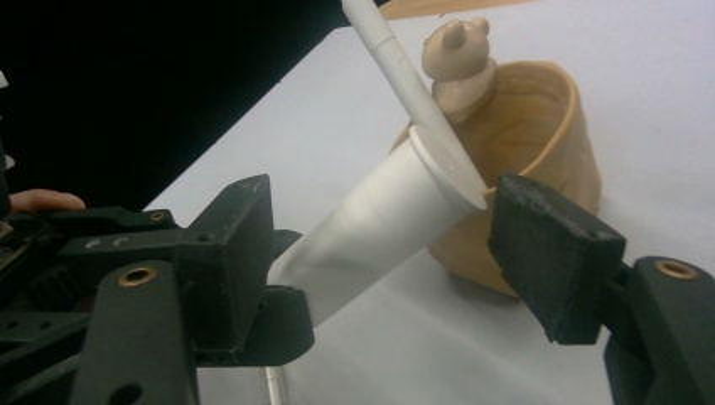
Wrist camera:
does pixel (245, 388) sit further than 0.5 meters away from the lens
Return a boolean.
False
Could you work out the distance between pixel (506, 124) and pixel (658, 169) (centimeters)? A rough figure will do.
I'd say 8 centimeters.
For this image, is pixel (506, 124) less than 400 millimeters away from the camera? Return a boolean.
True
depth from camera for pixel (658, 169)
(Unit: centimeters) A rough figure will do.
Roughly 17 centimeters from the viewpoint.
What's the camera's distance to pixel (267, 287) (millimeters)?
Its depth is about 100 millimeters.
